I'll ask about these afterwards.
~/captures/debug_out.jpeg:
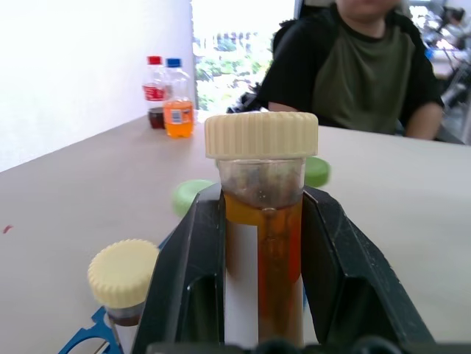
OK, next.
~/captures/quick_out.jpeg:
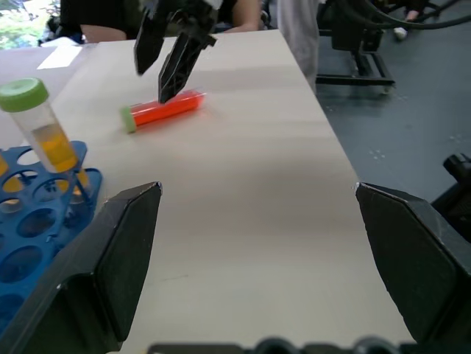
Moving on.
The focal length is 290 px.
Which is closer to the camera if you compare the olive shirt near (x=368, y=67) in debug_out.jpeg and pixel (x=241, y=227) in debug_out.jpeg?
pixel (x=241, y=227) in debug_out.jpeg
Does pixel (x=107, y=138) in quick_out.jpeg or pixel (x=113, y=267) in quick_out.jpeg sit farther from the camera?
pixel (x=107, y=138) in quick_out.jpeg
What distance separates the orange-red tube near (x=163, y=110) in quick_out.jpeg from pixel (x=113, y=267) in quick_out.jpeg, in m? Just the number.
0.337
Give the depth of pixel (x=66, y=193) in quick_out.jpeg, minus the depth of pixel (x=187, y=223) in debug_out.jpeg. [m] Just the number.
0.167
